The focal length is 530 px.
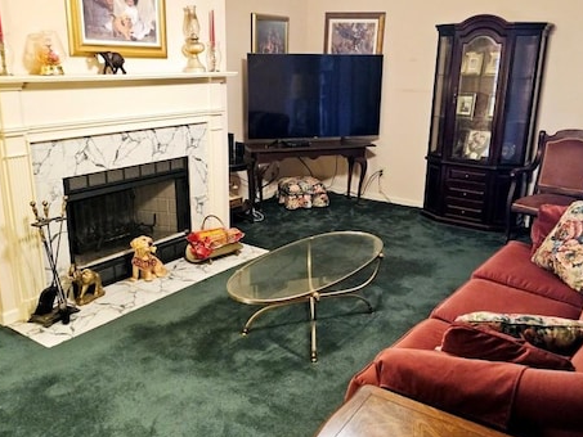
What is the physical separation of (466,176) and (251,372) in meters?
3.20

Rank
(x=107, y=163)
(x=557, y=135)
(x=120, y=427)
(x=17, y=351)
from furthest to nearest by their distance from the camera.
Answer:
1. (x=557, y=135)
2. (x=107, y=163)
3. (x=17, y=351)
4. (x=120, y=427)

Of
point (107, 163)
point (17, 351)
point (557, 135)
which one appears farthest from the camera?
point (557, 135)

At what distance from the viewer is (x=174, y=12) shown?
12.4 ft

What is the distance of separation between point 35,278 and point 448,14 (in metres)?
4.38

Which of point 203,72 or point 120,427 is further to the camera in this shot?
point 203,72

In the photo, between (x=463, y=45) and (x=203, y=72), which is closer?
(x=203, y=72)

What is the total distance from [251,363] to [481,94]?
3.47 m

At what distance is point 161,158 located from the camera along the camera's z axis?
12.9ft

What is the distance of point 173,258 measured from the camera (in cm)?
419

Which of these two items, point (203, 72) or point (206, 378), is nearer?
point (206, 378)

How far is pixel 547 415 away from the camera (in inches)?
54.2

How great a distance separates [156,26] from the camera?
3.66 m

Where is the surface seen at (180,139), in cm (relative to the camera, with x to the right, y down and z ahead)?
(-84, -60, 406)

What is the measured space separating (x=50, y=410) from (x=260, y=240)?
253 centimetres

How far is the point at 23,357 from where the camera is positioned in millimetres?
2827

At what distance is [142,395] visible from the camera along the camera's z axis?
8.34 ft

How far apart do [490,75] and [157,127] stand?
3025 mm

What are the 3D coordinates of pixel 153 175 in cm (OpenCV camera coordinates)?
(-102, -32, 394)

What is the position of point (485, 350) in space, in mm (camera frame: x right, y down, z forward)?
(590, 400, 1625)

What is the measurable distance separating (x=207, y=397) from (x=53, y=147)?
178 centimetres

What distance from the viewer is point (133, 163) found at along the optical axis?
374cm

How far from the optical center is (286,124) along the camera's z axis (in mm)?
5405
